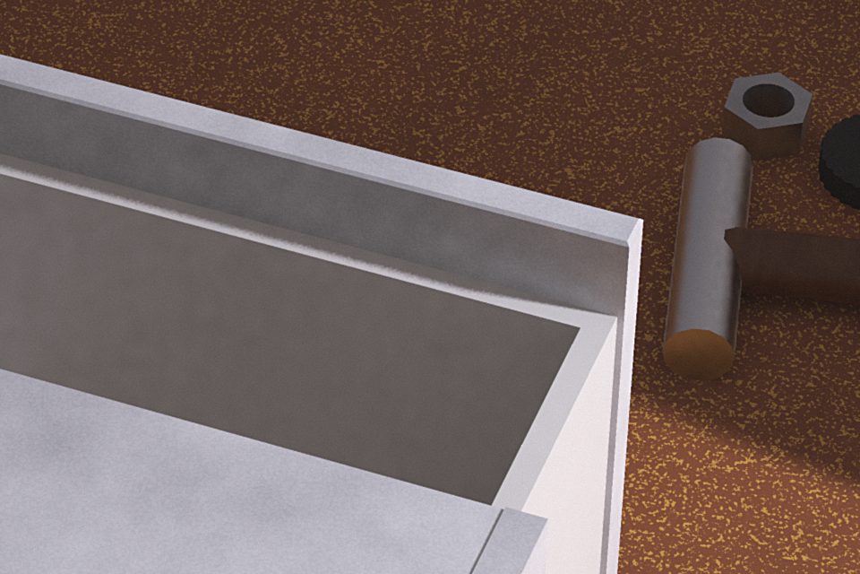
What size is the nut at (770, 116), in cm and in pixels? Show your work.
Real size ≈ 3.4 cm
Edges: (724, 112), (809, 120)
Size in the image = √((809 − 724)² + (120 − 112)²) = 85 px
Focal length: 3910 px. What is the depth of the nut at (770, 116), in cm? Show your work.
Distance = focal length × real size ÷ size in the image = 3910 × 3.4 ÷ 85 = 156.4 cm
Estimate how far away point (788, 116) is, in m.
1.560
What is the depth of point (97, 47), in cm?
161.0
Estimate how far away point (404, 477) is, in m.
1.140
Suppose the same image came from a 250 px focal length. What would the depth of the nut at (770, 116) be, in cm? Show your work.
Distance = focal length × real size ÷ size in the image = 250 × 3.4 ÷ 85 = 10.0 cm
